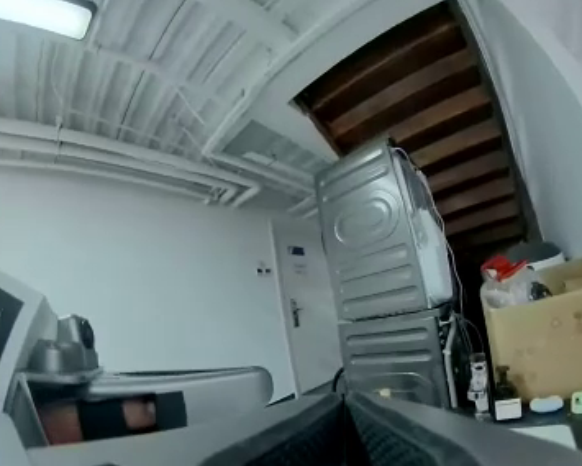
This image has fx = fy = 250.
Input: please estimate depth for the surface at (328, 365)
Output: Approx. 2.82 m.
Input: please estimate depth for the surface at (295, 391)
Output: Approx. 2.41 m.
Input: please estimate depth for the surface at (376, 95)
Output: Approx. 1.65 m.
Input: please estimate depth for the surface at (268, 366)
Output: Approx. 2.35 m.
